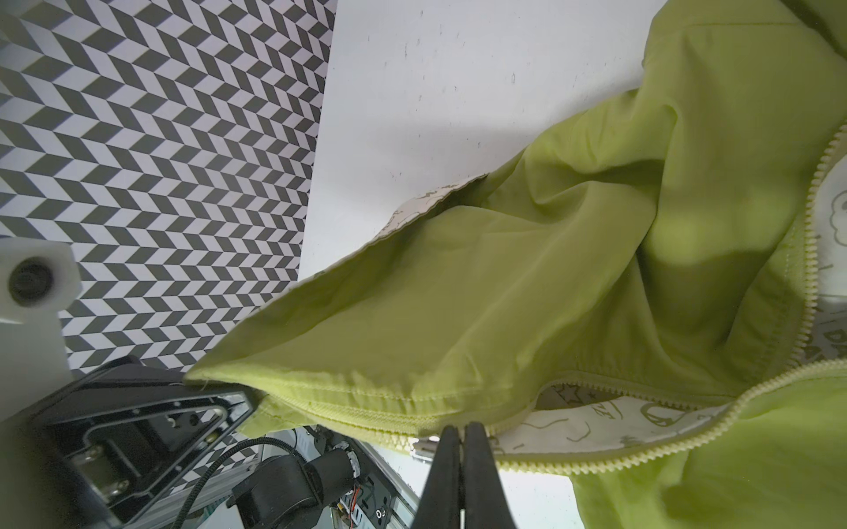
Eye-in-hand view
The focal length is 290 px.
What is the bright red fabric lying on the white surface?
The fabric is green, not red.
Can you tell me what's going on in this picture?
A robot's wrist camera looks down at a green zippered garment with a patterned lining on a white surface, with another robot arm at the left and a black, grey and white geometric pattern beyond.
For this image, determine the depth of the zipper teeth @ <643, 458>. Answer in cm. Return JSON.
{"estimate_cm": 12.0}
How far must the end effector travel sideways and vertically to aim directly at the zipper teeth @ <643, 458>, in cm? Return JSON. Use signs: + is right and up.
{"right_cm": 8.3, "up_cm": -2.9}
Determine how far the end effector tips are from the slider @ <423, 444>. Answer in cm. Return JSON.
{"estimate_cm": 3.0}
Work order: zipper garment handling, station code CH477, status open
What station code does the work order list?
CH477
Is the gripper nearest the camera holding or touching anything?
Its dark fingertips are at the zipper edge of the green fabric, by a small metallic piece that looks like the zipper slider.
